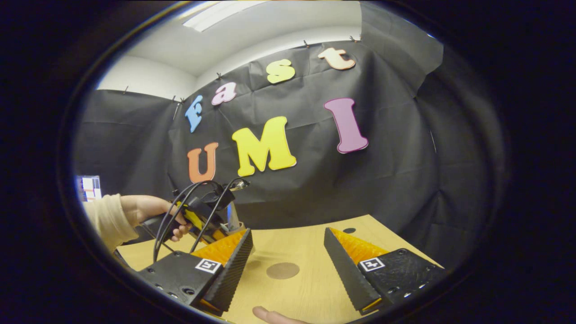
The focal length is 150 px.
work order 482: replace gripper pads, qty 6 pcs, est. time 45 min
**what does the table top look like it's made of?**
light wood

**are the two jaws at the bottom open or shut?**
open

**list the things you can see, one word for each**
letters, backdrop, table, gripper, hand, cables, light

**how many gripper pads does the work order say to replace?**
6 pcs

**How far away does the spot at pixel x=281, y=270 sit from the point where this was shot (centimetres)?**
about 31.5 cm

